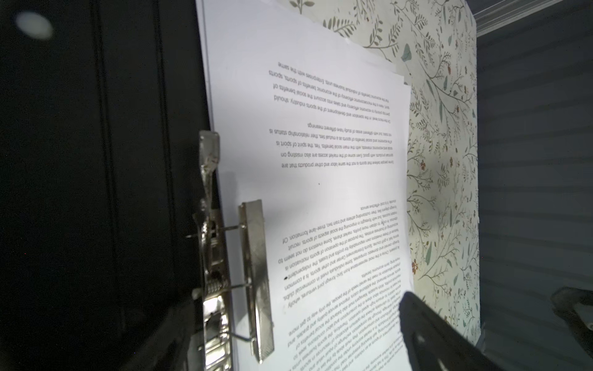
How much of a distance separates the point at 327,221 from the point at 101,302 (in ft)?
0.409

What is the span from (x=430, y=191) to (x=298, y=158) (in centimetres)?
25.5

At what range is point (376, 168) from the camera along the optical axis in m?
0.199

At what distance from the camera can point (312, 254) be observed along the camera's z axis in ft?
0.477

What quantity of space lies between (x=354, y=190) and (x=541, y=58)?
2.094 ft

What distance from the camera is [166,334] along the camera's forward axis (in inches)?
2.91

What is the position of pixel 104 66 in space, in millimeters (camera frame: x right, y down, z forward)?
(-73, -42, 79)

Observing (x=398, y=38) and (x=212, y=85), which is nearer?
(x=212, y=85)

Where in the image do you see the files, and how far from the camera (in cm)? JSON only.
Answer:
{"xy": [320, 161], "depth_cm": 15.2}

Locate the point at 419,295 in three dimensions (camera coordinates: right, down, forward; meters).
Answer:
(0.161, 0.135, 0.274)

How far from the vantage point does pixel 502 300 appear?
0.520 meters

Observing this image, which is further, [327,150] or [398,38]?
[398,38]

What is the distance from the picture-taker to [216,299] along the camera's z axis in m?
0.103

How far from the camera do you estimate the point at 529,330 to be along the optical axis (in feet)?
1.595

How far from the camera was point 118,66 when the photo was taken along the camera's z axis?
8.2 cm

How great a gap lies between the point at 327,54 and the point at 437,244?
0.304m

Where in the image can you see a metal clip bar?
[256,273]

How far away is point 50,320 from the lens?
7.0 cm

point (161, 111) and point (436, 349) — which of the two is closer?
point (436, 349)
